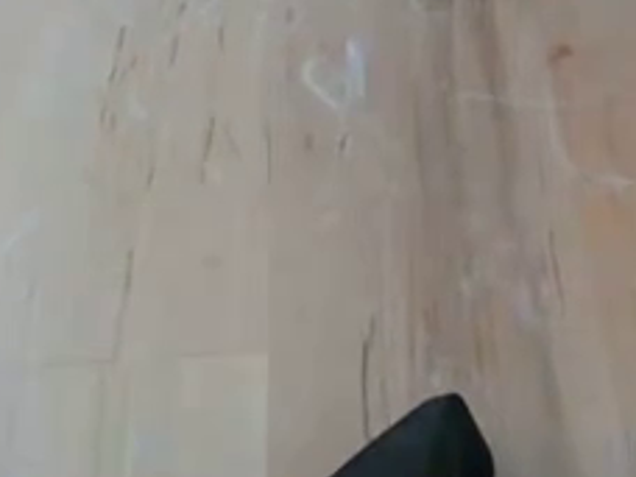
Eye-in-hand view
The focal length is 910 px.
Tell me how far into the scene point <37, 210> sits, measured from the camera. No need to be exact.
14 cm
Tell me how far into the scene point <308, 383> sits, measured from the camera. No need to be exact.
12 cm
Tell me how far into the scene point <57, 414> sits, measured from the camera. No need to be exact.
12 cm
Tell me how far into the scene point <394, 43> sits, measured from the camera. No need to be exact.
15 cm
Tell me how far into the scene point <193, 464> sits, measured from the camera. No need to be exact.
12 cm
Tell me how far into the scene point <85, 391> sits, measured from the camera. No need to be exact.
12 cm
